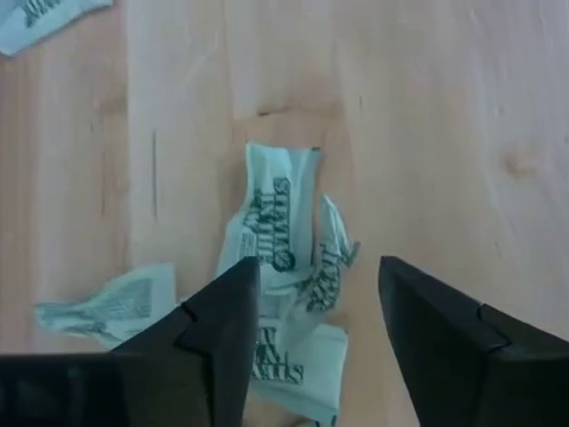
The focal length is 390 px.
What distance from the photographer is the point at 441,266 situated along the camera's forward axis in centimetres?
12.7

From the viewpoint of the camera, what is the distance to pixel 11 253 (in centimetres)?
16.3

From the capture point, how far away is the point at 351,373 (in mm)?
128

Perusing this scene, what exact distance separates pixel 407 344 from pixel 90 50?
0.574ft

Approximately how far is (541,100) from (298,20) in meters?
0.094

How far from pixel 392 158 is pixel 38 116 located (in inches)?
6.05

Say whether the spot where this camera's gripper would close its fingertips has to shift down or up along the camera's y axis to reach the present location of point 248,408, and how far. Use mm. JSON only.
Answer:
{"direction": "down", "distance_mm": 49}

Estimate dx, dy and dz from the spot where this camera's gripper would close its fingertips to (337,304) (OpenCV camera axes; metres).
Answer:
(0.006, 0.013, 0.023)

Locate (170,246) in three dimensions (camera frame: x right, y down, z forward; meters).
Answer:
(-0.044, 0.012, 0.148)

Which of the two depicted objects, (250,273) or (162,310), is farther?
(162,310)

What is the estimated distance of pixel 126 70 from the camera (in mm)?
166

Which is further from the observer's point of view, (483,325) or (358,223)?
(358,223)

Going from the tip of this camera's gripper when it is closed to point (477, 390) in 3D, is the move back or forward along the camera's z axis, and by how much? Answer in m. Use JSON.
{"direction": "back", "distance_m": 0.046}

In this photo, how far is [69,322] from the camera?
0.144 m

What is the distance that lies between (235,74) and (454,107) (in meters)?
0.084

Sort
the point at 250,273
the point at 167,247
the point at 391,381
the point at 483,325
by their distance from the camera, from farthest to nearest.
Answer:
the point at 167,247 → the point at 391,381 → the point at 250,273 → the point at 483,325

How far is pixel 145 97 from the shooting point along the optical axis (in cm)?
16.2

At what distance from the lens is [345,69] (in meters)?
0.145

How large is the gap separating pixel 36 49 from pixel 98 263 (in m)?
0.107

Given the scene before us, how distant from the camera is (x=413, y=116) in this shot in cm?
13.7

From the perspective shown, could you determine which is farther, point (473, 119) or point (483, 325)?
point (473, 119)

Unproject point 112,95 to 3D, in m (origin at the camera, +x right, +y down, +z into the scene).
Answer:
(-0.074, -0.050, 0.165)

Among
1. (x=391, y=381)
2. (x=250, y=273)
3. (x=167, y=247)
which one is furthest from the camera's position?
(x=167, y=247)

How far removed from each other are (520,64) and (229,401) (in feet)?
0.462

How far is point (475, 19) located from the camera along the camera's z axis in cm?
13.8

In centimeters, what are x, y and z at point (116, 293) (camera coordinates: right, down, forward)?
(-6.3, 3.0, 14.5)

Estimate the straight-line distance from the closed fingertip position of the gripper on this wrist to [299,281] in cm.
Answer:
2.5
